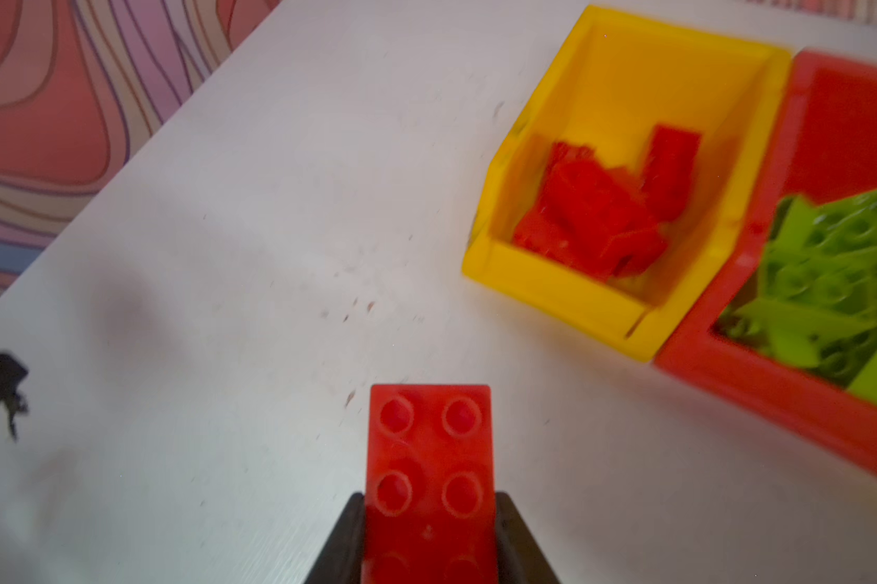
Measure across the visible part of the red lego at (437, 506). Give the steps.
True size ~ 3.0 cm
Edges: (365, 506), (495, 506)
Size in the image = 495 - 365 = 130 px
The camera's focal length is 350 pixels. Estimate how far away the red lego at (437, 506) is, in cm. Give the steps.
Distance = focal length * true size / size in the image = 350 * 3.0 / 130 = 8.1 cm
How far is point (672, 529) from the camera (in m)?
0.192
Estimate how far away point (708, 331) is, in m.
0.179
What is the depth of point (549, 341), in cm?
23.7
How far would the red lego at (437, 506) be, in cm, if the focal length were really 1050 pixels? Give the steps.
Distance = focal length * true size / size in the image = 1050 * 3.0 / 130 = 24.2 cm
